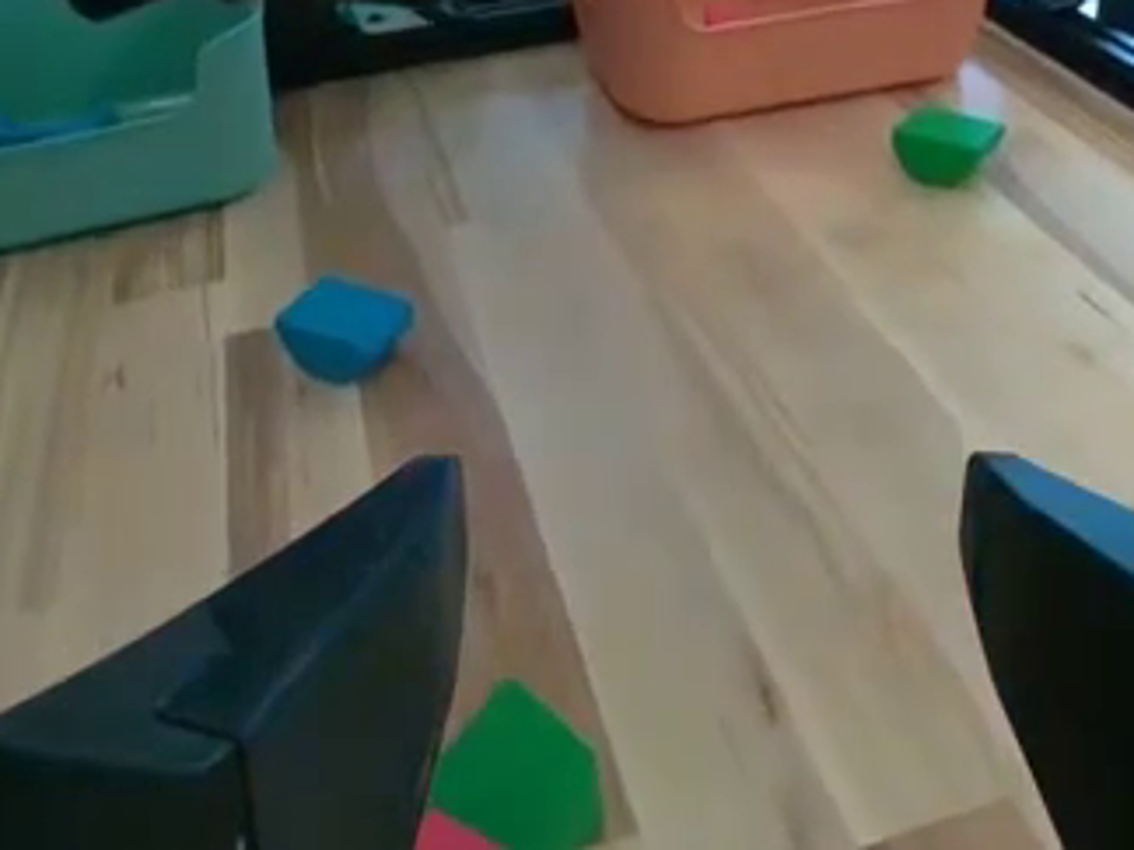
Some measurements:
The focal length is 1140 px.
Hey, how wide's the small blue block seen at <344, 323>?
[A] 1.4 in
[B] 2.1 in
=> A
